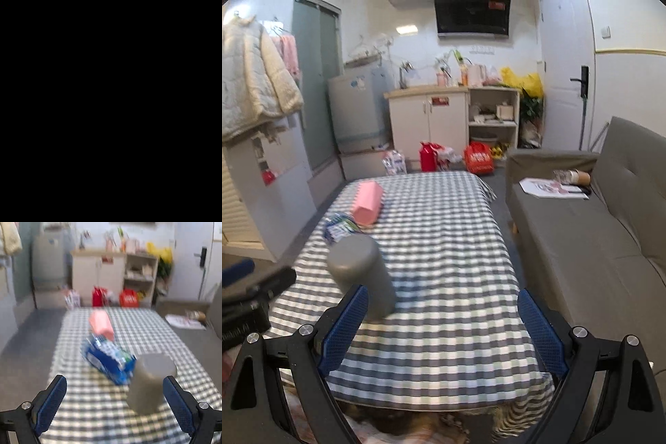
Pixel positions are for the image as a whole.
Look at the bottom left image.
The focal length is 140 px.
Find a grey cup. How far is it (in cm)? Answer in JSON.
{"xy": [149, 384], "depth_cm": 18.7}
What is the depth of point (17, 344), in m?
1.124
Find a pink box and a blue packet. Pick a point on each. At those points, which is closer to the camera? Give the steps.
Pink box: at (101, 325), depth ≈ 38.3 cm
Blue packet: at (108, 359), depth ≈ 26.1 cm
Comparison: 26.1 < 38.3
Closer to the camera: blue packet
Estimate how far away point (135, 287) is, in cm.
207.7
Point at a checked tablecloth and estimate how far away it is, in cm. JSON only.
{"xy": [111, 429], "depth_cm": 20.1}
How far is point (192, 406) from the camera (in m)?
0.069
